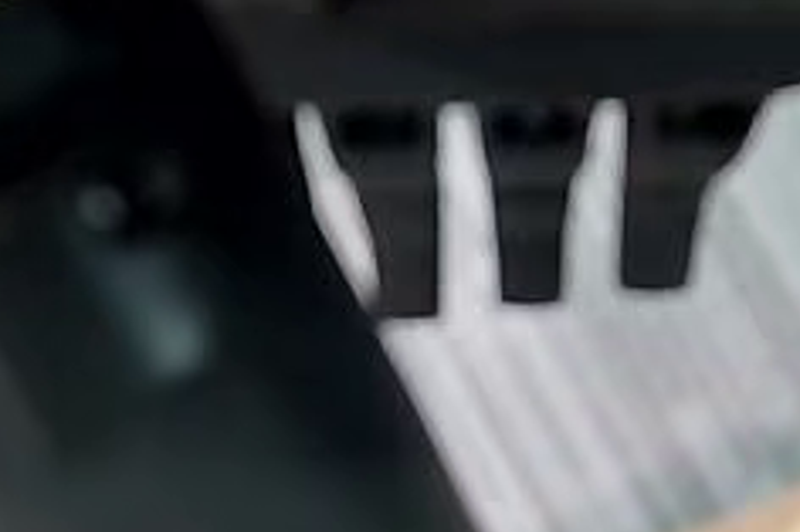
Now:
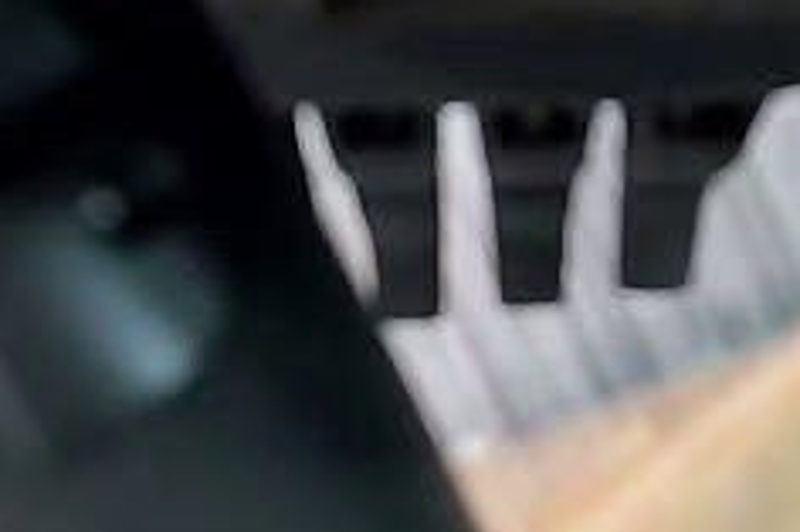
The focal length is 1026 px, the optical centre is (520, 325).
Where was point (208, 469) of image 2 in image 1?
on the gripper
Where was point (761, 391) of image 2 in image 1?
out of view
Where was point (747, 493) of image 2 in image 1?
out of view
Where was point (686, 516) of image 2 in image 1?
out of view
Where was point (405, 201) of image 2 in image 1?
on the gripper
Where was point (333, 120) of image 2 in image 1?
on the gripper
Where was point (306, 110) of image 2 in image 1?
on the gripper
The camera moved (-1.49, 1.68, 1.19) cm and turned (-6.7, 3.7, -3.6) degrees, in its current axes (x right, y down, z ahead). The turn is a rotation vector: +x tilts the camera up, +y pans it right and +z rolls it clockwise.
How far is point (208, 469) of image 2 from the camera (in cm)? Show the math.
Match in image 1: it moves with the camera, so can't triangulate
Depth by eye ≈ 7.0 cm
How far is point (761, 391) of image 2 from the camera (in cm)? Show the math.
Match in image 1: out of view, so can't triangulate
Depth by eye ≈ 53.4 cm
